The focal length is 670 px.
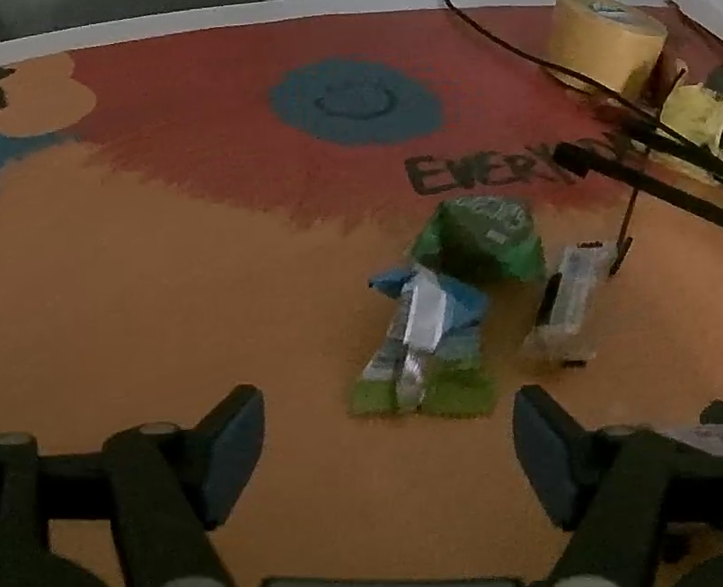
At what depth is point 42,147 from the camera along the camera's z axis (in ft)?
0.962

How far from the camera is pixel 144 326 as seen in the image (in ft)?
0.765

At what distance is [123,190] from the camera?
28.1 cm

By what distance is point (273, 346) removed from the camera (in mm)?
237

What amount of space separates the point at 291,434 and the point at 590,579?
15.7 centimetres

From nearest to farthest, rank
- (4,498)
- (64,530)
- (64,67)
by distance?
(4,498) < (64,530) < (64,67)

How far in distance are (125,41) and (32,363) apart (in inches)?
9.52

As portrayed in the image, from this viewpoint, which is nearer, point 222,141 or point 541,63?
point 222,141

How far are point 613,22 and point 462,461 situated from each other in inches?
12.19

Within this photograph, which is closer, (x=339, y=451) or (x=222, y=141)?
(x=339, y=451)

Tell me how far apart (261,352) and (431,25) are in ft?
1.025

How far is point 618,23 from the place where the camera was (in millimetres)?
382

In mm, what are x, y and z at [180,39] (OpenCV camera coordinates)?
(-114, -155, 383)

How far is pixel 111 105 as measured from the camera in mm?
325

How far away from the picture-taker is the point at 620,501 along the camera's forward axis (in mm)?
80

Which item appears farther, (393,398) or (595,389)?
(595,389)

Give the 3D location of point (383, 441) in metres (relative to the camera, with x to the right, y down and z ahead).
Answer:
(0.007, 0.048, 0.216)

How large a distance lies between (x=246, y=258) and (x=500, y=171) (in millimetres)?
142

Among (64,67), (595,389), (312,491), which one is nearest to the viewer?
(312,491)

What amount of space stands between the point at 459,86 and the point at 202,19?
0.576 feet

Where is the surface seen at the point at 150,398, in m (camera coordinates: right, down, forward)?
(-0.070, 0.036, 0.214)

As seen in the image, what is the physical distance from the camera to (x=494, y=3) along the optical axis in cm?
51.0

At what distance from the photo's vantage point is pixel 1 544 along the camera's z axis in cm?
6.5
